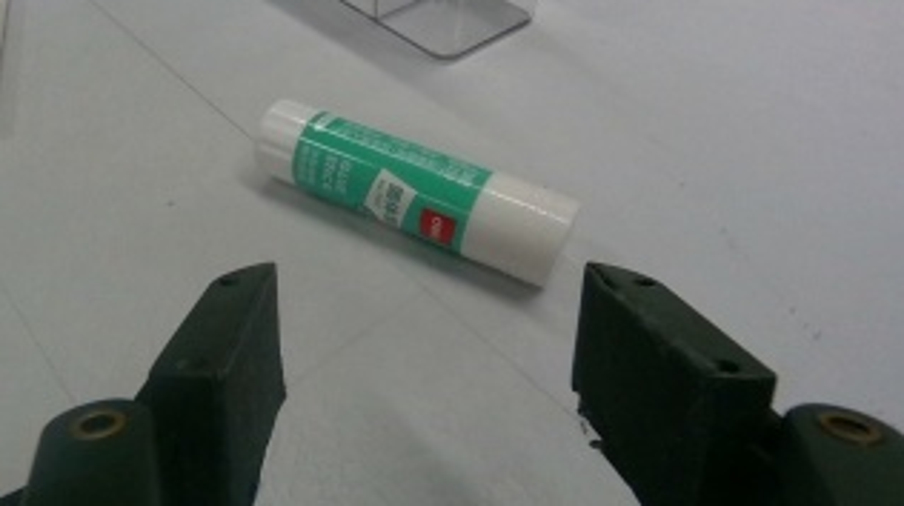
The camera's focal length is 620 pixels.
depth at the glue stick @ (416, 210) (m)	0.174
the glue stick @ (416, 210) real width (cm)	2.4
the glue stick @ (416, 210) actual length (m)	0.095
